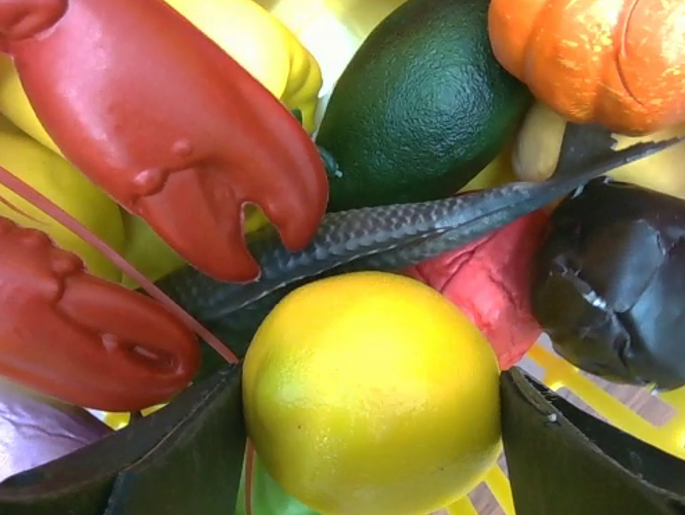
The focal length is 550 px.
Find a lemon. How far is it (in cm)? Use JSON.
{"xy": [370, 379], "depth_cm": 11.6}
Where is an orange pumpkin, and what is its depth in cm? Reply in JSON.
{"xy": [633, 53], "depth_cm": 11.7}
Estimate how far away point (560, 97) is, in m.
0.14
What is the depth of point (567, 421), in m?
0.10
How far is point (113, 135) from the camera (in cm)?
11.3
